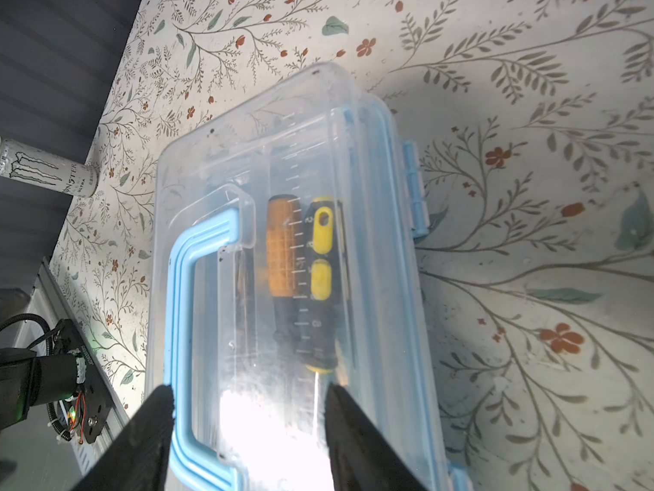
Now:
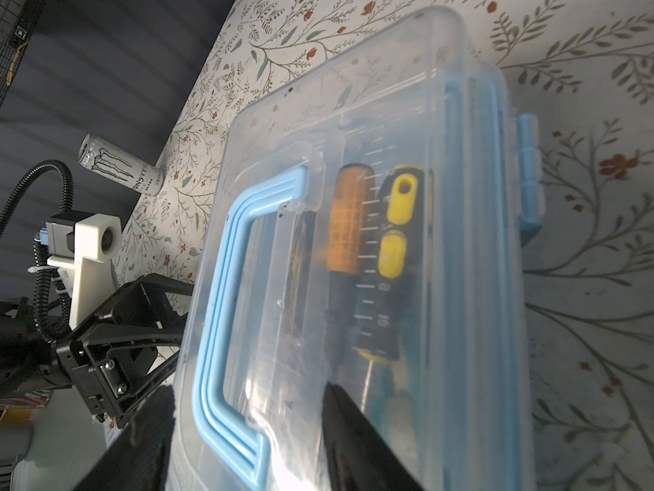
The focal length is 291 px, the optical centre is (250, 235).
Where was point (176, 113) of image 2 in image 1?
[100, 102]
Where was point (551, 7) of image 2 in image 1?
[445, 12]
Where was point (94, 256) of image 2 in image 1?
moved
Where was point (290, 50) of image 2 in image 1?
[218, 36]
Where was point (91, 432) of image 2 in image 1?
[58, 452]
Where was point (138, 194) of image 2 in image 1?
[70, 197]
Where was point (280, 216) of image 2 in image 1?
moved
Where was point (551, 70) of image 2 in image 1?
[448, 71]
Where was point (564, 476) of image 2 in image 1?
[470, 407]
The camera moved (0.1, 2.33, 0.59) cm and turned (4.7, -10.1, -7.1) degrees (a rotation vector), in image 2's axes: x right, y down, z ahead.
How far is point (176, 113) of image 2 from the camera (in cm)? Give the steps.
In image 1: (100, 102)
Lens distortion: small, but non-square pixels can throw off triangulation
Estimated depth: about 67.4 cm
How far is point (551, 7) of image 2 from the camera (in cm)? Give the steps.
In image 1: (445, 12)
Lens distortion: small, but non-square pixels can throw off triangulation
Estimated depth: about 19.7 cm
